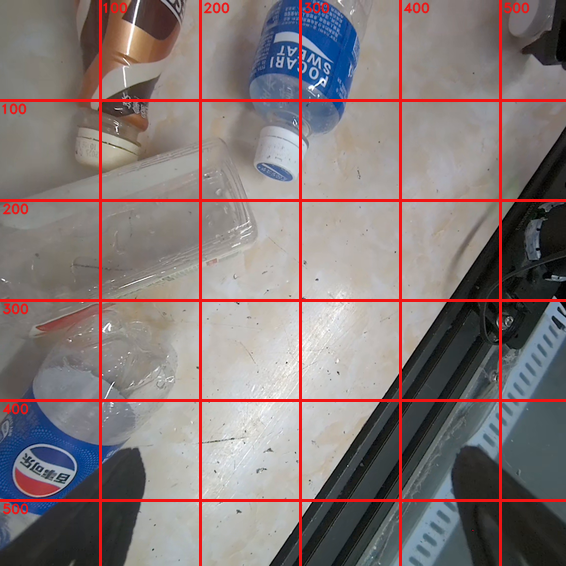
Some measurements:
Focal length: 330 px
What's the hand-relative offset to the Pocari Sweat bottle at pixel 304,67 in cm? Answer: Right 0.7 cm; up 10.5 cm; forward 15.5 cm
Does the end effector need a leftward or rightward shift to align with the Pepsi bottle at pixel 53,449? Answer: Left
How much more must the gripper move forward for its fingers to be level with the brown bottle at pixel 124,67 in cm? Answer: Approx. 14.9 cm
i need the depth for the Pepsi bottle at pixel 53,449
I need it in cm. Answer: Approx. 15.8 cm
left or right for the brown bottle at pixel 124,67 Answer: Left
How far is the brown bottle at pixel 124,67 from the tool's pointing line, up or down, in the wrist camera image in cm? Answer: Up 10.5 cm
